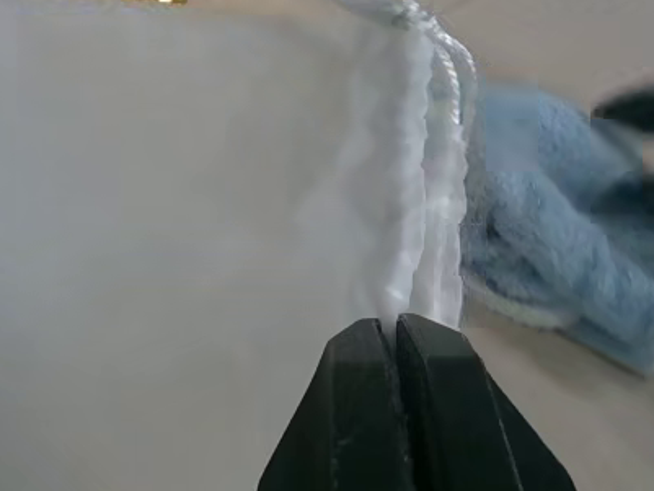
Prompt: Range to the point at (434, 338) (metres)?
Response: 0.080 m

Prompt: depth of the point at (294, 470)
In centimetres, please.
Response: 6.2 cm

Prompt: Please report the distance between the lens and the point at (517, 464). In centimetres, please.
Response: 6.1 cm

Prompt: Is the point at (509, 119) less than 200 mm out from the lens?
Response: No

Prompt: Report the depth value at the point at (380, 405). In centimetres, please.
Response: 6.8 cm

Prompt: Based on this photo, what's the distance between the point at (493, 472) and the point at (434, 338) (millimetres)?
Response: 23 mm

